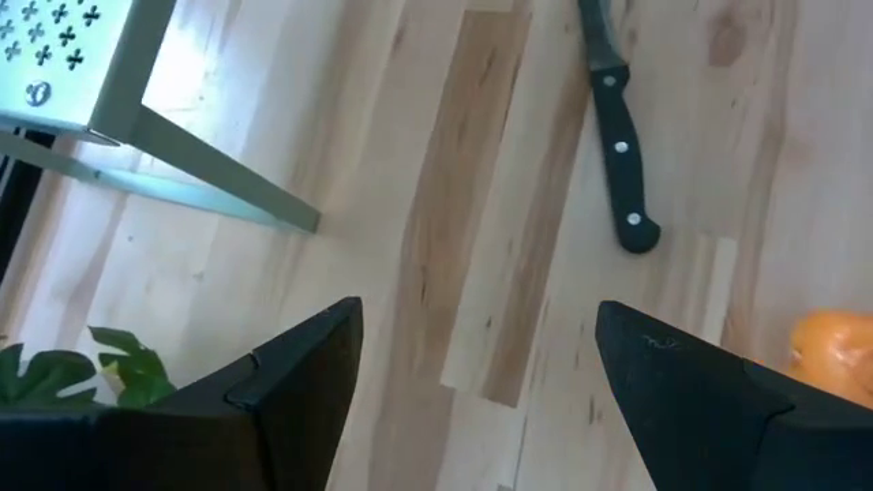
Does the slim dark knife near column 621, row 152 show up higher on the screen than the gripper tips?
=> Yes.
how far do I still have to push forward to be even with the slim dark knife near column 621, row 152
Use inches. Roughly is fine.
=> About 6 in along the axis.
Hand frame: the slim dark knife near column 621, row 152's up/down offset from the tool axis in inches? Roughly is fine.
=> Move 1 in up.
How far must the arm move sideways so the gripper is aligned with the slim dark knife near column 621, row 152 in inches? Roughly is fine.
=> My estimate is 3 in right.
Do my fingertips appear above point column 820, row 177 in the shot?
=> No.
